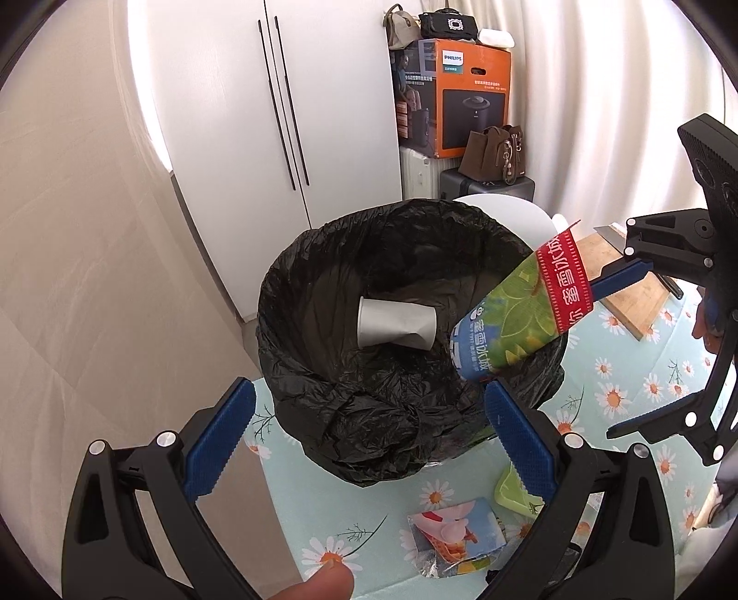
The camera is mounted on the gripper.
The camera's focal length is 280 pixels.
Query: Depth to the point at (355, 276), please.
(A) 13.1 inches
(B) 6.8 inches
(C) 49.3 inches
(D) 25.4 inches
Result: A
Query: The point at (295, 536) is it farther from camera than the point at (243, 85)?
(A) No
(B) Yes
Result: A
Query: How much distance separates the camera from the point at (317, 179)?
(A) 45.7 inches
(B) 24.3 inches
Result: A
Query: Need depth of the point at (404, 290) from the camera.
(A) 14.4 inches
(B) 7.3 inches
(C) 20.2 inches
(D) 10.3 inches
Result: A
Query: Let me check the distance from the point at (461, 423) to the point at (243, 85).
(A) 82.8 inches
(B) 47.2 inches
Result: B
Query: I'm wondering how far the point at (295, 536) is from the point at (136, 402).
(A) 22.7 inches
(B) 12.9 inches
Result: B
